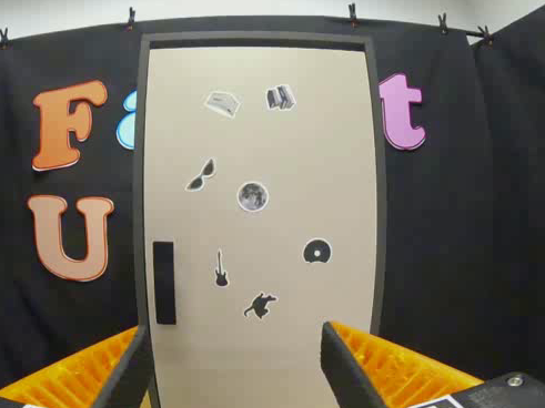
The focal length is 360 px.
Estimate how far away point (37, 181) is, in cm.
104.6
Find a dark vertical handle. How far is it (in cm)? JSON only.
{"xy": [165, 282], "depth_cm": 48.2}
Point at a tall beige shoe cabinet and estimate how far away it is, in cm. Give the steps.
Position in the image: (259, 243)
Endpoints: (143, 242), (383, 235)
Span in the image = √((383 - 143)² + (242 - 235)²) = 240 px
True span ≈ 35.4 cm
Depth = focal length × true span / span in the image = 360 × 35.4 / 240 = 53.1 cm
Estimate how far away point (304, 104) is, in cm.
52.5
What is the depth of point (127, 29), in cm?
111.4
